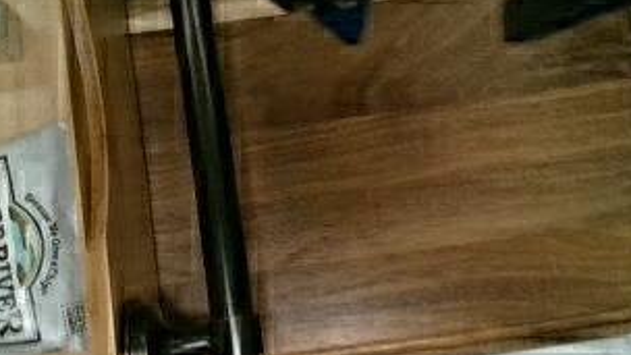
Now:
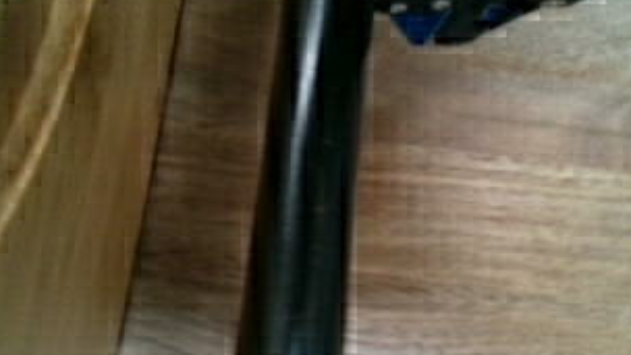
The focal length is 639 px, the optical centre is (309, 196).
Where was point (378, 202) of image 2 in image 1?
[236, 166]
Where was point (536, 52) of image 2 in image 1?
[303, 61]
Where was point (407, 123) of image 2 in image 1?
[243, 120]
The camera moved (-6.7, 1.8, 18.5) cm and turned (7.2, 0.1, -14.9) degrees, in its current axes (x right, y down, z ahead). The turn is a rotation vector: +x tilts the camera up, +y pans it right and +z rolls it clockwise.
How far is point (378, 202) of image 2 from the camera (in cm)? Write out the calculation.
Match in image 1: (236, 166)
Lens distortion: small
Without the rotation = (236, 166) rotated by (-7.2, -0.1, 14.9) degrees = (235, 228)
Parallax in x = 235 − 378 = -143 px
Pixels from centre = 235 − 309 = -74 px
Depth = (focal length × move right − pixels from centre × move ahead) / parallax = (639 × (-6.7) − (-74) × 18.5) / (-143) = (-4281.3 − (-1369)) / (-143) = -2912.3 / (-143) = 20.4 cm
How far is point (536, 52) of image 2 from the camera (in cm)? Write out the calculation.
Match in image 1: (303, 61)
Lens distortion: small
Without the rotation = (303, 61) rotated by (-7.2, -0.1, 14.9) degrees = (326, 145)
Parallax in x = 326 − 536 = -210 px
Pixels from centre = 326 − 309 = 17 px
Depth = (focal length × move right − pixels from centre × move ahead) / parallax = (639 × (-6.7) − 17 × 18.5) / (-210) = (-4281.3 − 314.5) / (-210) = -4595.8 / (-210) = 21.9 cm
